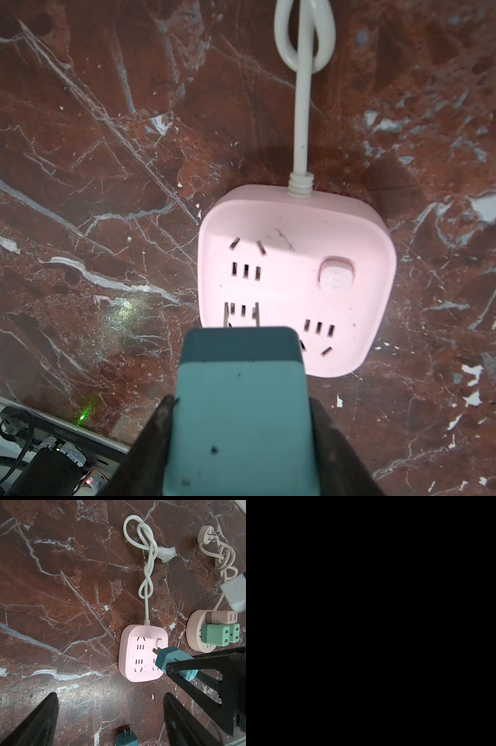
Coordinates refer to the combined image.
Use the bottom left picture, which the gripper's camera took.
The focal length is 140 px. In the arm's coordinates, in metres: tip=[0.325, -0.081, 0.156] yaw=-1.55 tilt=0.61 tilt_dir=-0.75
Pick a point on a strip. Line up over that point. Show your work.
Strip: at (137, 653)
Going straight down, the gripper lands at: (70, 652)
Offset right in the picture ~ 0.113 m
Offset up in the picture ~ -0.006 m
Picture right, in the arm's axes = (cos(yaw), sin(yaw)) = (cos(-1.55), sin(-1.55)) = (0.021, -1.000)
Picture up, in the arm's axes = (-sin(yaw), cos(yaw)) = (1.000, 0.021)
Move = offset right * picture right + offset up * picture up = 0.113 * (0.021, -1.000) + (-0.006) * (1.000, 0.021) = (-0.004, -0.113) m
Goal = tip + move = (0.325, -0.081) + (-0.004, -0.113) = (0.321, -0.194) m
Length of the move = sqrt((-0.004)**2 + (-0.113)**2) = 0.113 m
Lined up to begin with (within 0.02 m)? 0.113 >= 0.02, so no
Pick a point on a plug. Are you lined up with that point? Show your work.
Plug: at (171, 660)
Going straight down, the gripper lands at: (70, 652)
Offset right in the picture ~ 0.116 m
Offset up in the picture ~ 0.000 m
Picture right, in the arm's axes = (cos(yaw), sin(yaw)) = (cos(-1.55), sin(-1.55)) = (0.021, -1.000)
Picture up, in the arm's axes = (-sin(yaw), cos(yaw)) = (1.000, 0.021)
Move = offset right * picture right + offset up * picture up = 0.116 * (0.021, -1.000) + 0.000 * (1.000, 0.021) = (0.002, -0.116) m
Goal = tip + move = (0.325, -0.081) + (0.002, -0.116) = (0.327, -0.197) m
Length of the move = sqrt(0.002**2 + (-0.116)**2) = 0.116 m
Lined up (within 0.02 m)? 0.116 >= 0.02, so no
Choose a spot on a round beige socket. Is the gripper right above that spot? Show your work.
Round beige socket: at (194, 631)
Going straight down, the gripper lands at: (70, 652)
Offset right in the picture ~ 0.282 m
Offset up in the picture ~ 0.021 m
Picture right, in the arm's axes = (cos(yaw), sin(yaw)) = (cos(-1.55), sin(-1.55)) = (0.021, -1.000)
Picture up, in the arm's axes = (-sin(yaw), cos(yaw)) = (1.000, 0.021)
Move = offset right * picture right + offset up * picture up = 0.282 * (0.021, -1.000) + 0.021 * (1.000, 0.021) = (0.027, -0.282) m
Goal = tip + move = (0.325, -0.081) + (0.027, -0.282) = (0.352, -0.363) m
Length of the move = sqrt(0.027**2 + (-0.282)**2) = 0.283 m
Lined up (within 0.02 m)? 0.283 >= 0.02, so no
